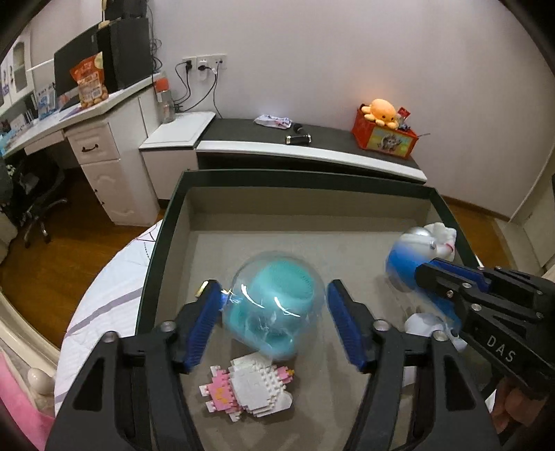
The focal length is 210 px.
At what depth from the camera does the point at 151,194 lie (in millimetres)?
1030

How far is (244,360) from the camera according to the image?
112mm

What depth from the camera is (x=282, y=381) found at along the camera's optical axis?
0.11m

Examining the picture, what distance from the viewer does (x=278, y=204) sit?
0.20 m

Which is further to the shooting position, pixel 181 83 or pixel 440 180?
pixel 440 180

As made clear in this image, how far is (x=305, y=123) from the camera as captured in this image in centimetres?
111.5

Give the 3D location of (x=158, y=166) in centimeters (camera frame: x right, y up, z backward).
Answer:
(-56.5, 30.9, -91.9)

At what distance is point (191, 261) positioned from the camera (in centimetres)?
18.0

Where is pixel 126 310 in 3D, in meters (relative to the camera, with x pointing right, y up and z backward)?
(-0.127, -0.072, -0.145)

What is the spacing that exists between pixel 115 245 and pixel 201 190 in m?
1.13

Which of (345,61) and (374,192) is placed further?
(345,61)

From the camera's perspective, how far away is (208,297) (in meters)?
0.10

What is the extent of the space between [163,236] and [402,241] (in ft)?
0.66

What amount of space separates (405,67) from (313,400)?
4.557 ft

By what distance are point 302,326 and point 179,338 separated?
0.06 meters

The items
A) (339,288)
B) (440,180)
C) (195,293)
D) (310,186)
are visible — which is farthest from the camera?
(440,180)

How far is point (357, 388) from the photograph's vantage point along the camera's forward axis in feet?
0.39

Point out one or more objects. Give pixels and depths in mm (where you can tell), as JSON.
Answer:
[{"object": "clear globe", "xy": [273, 309]}, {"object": "white desk", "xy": [93, 115]}, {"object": "orange plush octopus", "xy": [382, 111], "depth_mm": 827}, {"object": "office chair", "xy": [37, 205]}, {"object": "low black-topped cabinet", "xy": [312, 142], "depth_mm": 955}]
